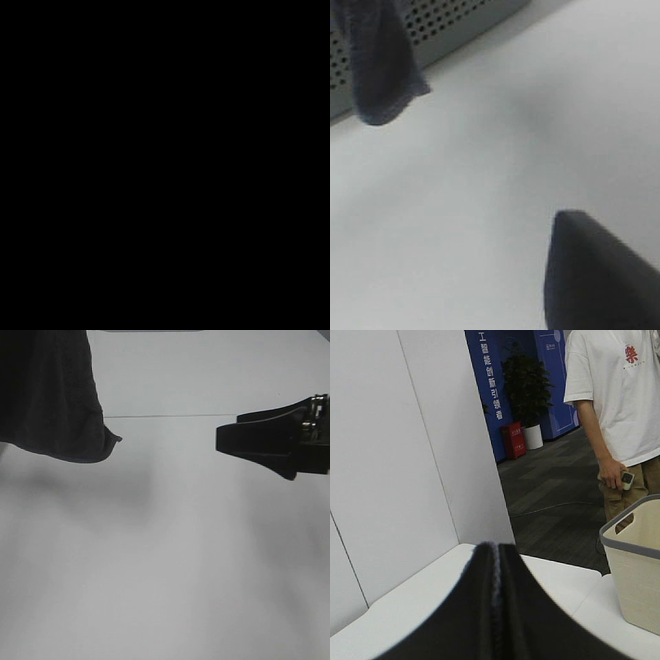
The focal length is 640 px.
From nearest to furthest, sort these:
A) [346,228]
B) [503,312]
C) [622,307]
1. [622,307]
2. [503,312]
3. [346,228]

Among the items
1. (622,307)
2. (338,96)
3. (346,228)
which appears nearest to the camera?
(622,307)

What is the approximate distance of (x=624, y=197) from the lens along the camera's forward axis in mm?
446

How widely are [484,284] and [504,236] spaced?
0.129ft

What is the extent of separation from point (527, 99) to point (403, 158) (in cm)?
11.6

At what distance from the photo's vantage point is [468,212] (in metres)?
0.47

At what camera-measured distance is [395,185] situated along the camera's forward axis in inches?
19.85

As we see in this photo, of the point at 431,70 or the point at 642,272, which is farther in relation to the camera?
the point at 431,70

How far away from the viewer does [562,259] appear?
11.6cm

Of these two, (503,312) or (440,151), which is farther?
(440,151)

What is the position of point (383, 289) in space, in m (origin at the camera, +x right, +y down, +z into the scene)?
(-0.075, 0.083, 0.433)

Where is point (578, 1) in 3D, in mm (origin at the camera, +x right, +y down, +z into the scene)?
(83, -162, 642)

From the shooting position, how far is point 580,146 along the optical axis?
0.49 meters

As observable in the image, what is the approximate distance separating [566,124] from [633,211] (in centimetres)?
10.3

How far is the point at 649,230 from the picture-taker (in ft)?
1.39

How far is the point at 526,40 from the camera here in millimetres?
613

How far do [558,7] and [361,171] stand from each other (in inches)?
10.49

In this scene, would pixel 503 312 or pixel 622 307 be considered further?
pixel 503 312

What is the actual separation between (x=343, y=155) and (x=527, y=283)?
0.716ft

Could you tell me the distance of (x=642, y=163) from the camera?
1.528 feet

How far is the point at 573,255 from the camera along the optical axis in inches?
4.33

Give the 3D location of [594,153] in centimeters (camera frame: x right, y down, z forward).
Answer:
(7.1, -1.0, 48.2)

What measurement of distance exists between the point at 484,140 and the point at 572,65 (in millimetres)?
111
